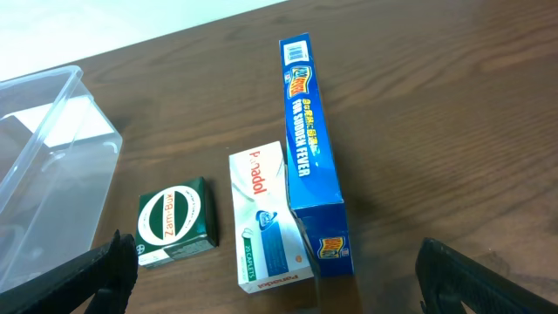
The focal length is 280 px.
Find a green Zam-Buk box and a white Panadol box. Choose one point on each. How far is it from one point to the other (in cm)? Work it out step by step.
Green Zam-Buk box: at (177, 221), depth ≈ 23.2 cm
White Panadol box: at (265, 217), depth ≈ 21.6 cm
Gap across the image ≈ 7.3 cm
Depth gap = 23.2 - 21.6 = 1.6 cm
Straight-line distance = sqrt(gap across the image^2 + depth gap^2) = sqrt(7.3^2 + 1.6^2) = 7.5 cm
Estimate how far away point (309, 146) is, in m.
0.153
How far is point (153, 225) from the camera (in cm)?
23.4
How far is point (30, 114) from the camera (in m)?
0.328
